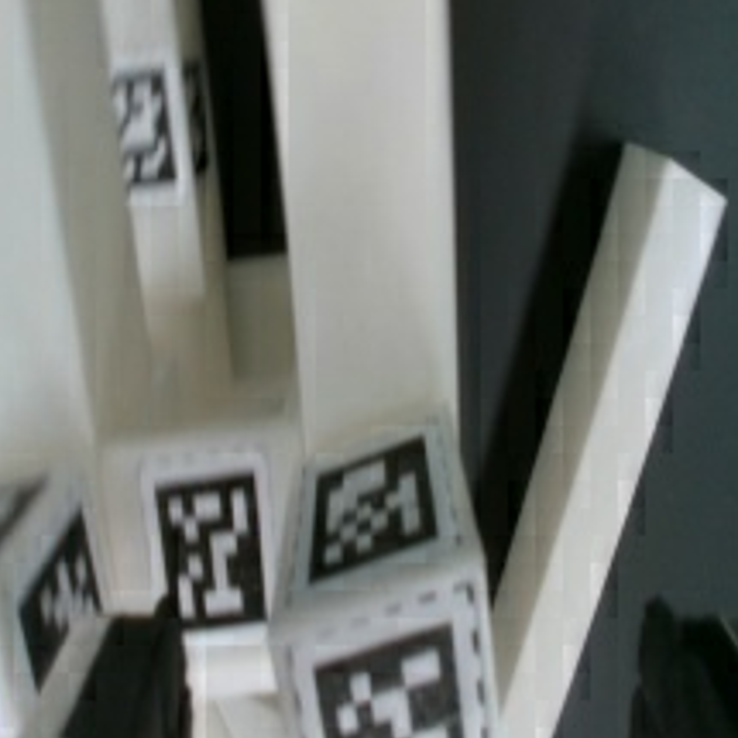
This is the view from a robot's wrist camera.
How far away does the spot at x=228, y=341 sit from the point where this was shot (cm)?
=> Looks like 19.9 cm.
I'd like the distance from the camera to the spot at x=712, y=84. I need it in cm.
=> I'd say 18.8 cm.
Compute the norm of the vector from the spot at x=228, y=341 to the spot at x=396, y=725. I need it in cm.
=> Approximately 13.9 cm.
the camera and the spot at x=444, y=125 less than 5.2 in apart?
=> yes
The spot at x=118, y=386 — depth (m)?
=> I'd say 0.117 m.
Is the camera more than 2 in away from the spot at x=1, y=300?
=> yes
